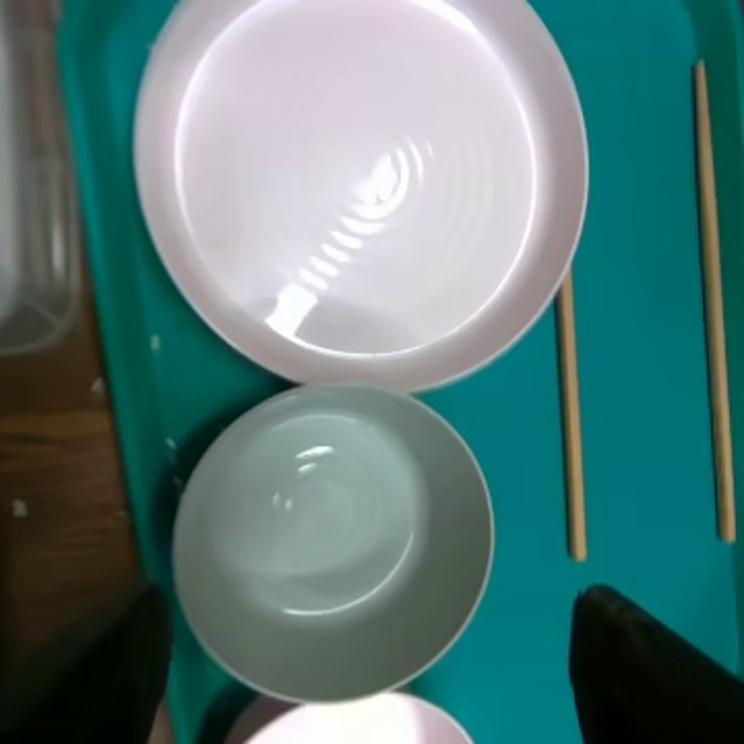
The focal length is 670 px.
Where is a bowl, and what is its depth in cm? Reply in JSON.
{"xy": [333, 519], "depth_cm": 29.2}
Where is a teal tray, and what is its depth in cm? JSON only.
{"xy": [187, 383], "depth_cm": 27.7}
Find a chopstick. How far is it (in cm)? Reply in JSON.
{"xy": [724, 447], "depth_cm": 34.2}
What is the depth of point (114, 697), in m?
0.076
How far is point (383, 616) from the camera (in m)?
0.284
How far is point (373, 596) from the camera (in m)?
0.293
